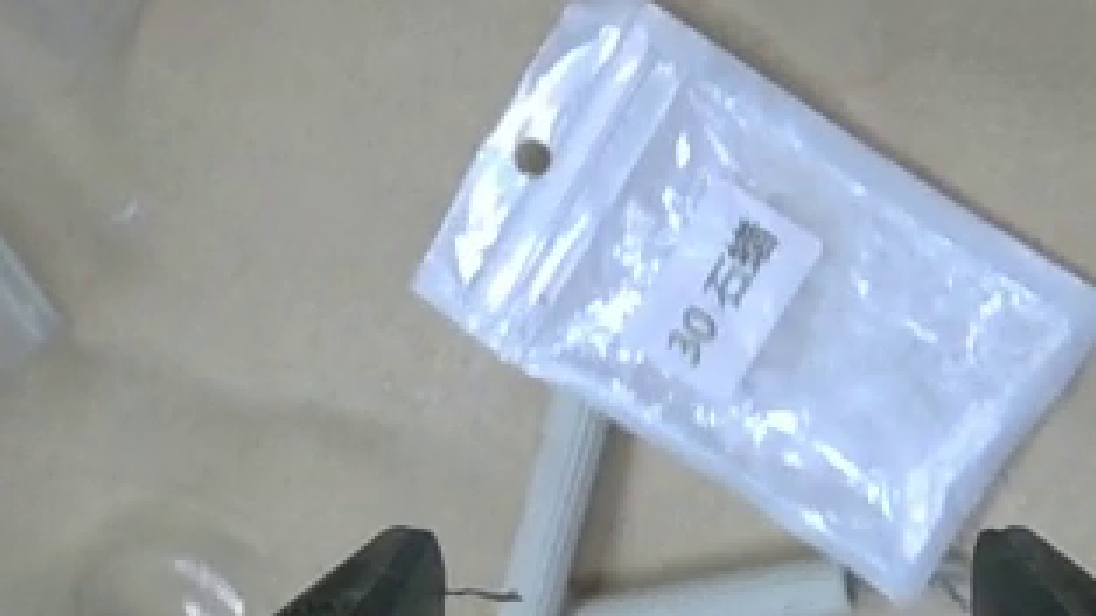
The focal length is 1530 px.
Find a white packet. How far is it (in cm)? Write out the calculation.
Pixel: (688, 257)
Edges: (494, 127), (1006, 456)
Size in the image = sqrt((1006 - 494)^2 + (456 - 127)^2) = 609 px
Real size ≈ 9.6 cm
Depth = focal length * real size / size in the image = 1530 * 9.6 / 609 = 24.1 cm
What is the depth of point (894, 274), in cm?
23.5
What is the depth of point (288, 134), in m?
0.26
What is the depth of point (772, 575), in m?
0.26
